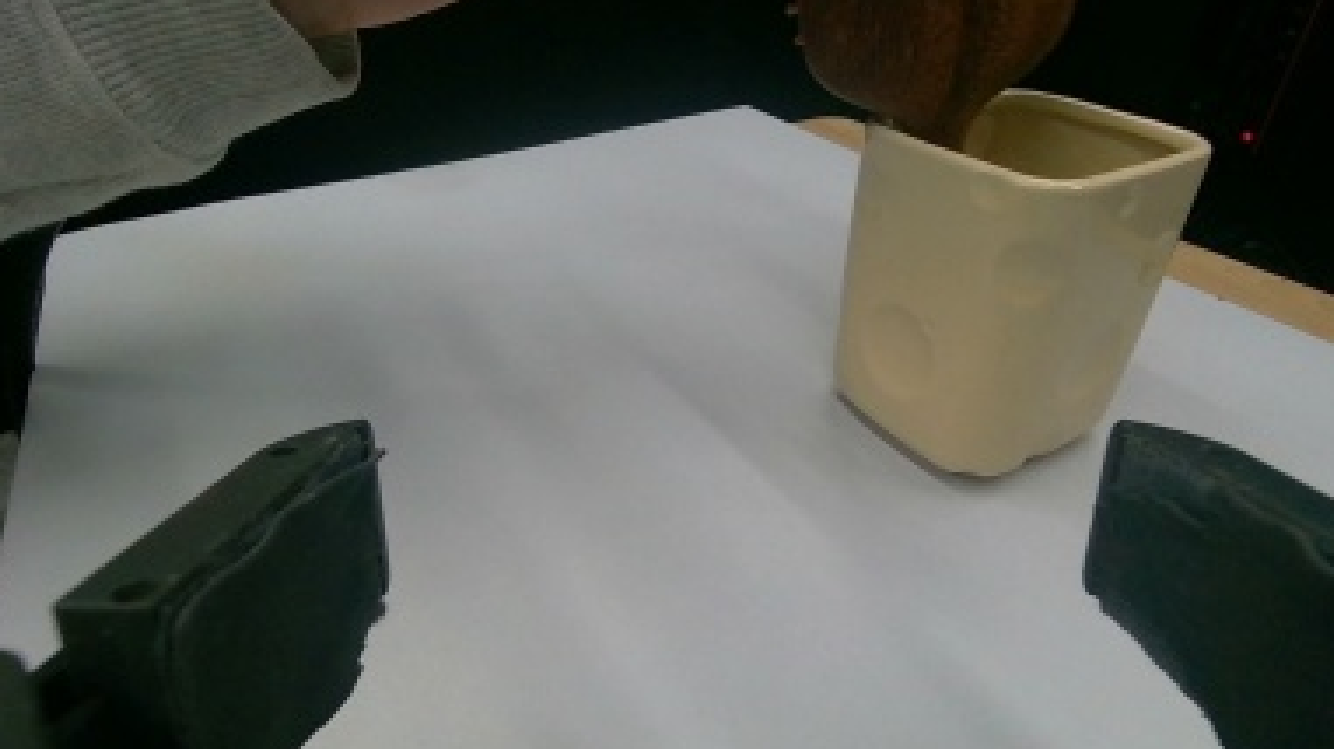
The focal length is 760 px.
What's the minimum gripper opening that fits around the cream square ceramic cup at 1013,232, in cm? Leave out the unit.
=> 9.7
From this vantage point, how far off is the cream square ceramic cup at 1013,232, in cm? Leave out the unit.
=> 20.7
